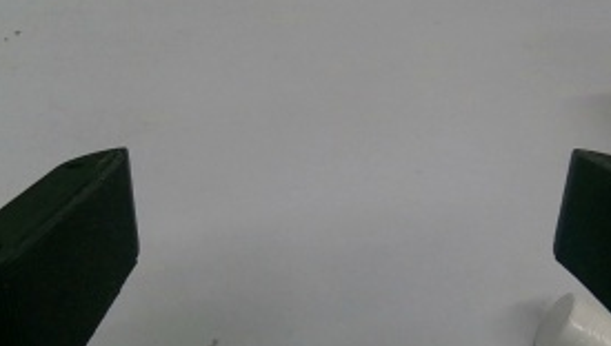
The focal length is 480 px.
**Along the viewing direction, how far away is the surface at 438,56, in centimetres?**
Looks like 30 centimetres.

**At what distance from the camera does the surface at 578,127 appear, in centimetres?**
28 centimetres, roughly.

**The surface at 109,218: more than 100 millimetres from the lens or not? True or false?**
False.

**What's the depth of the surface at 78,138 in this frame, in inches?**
Somewhere near 9 inches.

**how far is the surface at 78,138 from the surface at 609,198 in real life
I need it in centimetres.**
I'd say 21 centimetres.

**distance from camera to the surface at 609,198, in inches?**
3 inches from the camera.

